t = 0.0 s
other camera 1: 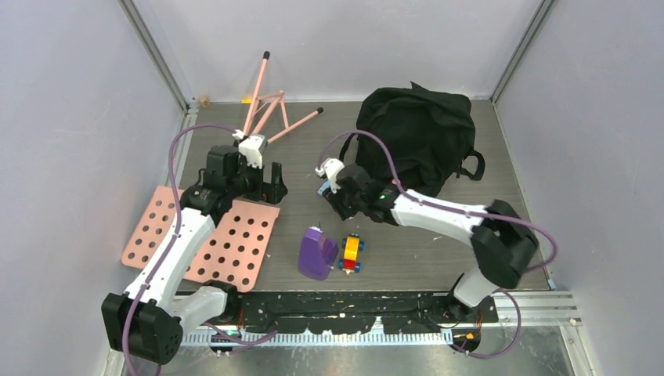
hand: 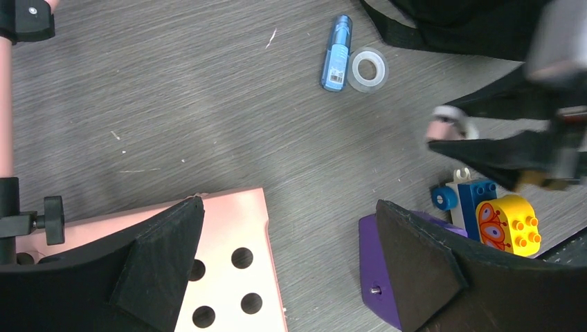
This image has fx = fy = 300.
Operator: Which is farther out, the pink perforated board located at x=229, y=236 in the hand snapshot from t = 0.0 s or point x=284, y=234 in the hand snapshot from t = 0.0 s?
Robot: point x=284, y=234 in the hand snapshot from t = 0.0 s
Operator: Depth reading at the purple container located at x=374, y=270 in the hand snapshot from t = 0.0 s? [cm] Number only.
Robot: 30.8
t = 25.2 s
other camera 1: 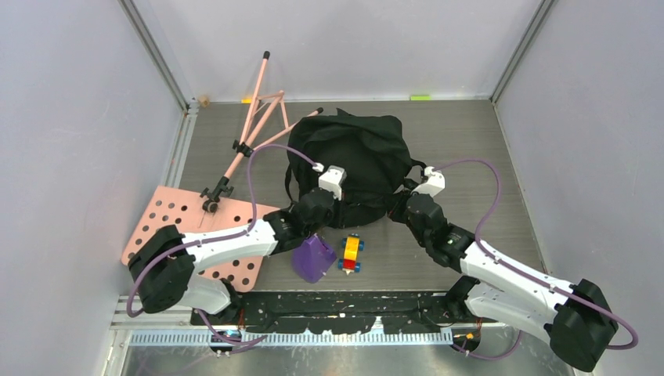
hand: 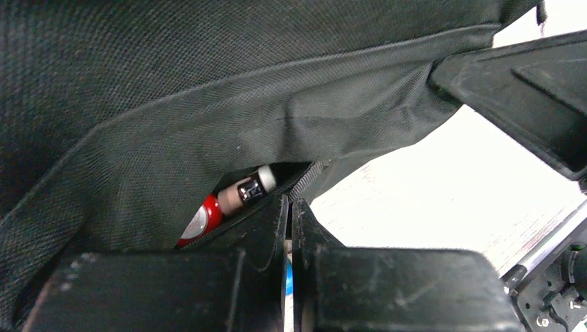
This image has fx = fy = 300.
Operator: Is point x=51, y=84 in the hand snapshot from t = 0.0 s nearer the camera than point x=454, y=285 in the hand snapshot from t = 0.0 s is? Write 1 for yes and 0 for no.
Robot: 0
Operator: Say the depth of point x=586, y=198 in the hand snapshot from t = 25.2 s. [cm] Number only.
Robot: 37.4
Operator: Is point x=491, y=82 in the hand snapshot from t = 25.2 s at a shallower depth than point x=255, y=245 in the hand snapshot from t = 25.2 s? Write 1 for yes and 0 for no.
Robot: 0
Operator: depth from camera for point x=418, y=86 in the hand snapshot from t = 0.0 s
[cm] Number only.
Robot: 35.8
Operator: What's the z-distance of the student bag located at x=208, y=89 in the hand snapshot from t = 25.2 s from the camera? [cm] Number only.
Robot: 9.7
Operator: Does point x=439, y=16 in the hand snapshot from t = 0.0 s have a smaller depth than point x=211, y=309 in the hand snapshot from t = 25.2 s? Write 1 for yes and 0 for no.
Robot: 0
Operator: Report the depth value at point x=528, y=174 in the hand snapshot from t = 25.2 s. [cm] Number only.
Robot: 35.3
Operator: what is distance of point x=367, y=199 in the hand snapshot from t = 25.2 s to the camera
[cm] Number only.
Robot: 28.9
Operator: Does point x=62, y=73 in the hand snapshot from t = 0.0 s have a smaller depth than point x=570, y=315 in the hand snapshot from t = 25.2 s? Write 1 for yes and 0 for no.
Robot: 1
